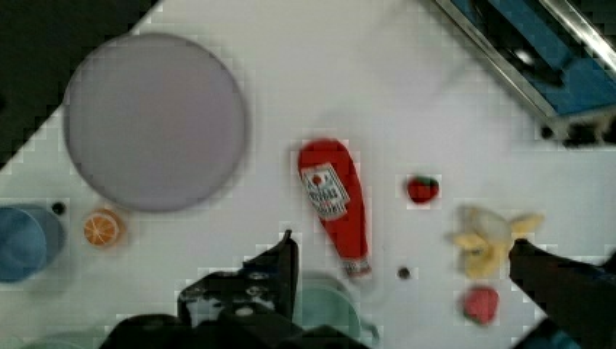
### What's the z-distance of the surface at <414, 218> from the camera?
[1] 35.0 centimetres [2] 64.4 centimetres
2

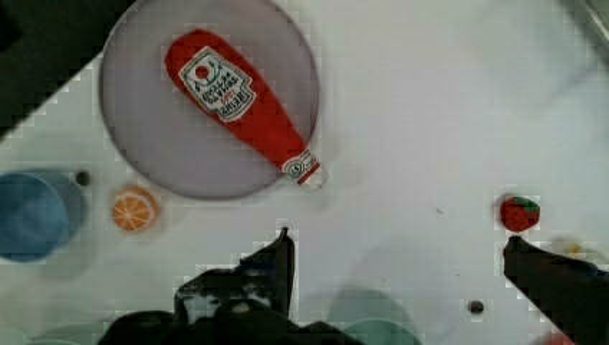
### What's the z-distance of the surface at <112, 186> from the camera?
[1] 97.4 centimetres [2] 27.2 centimetres [3] 184.5 centimetres [4] 51.4 centimetres
4

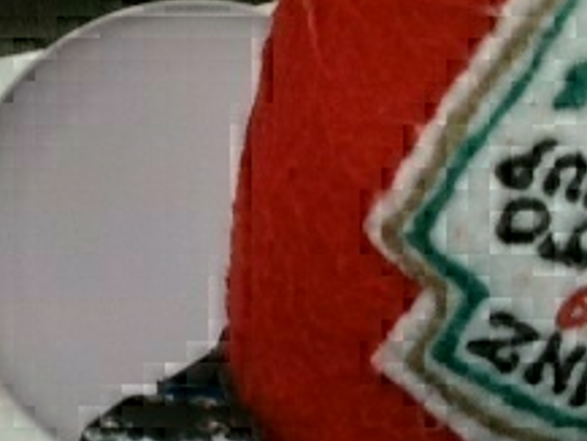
### What's the z-distance of the surface at <320, 36> from the camera?
[1] 4.8 centimetres [2] 9.8 centimetres
2

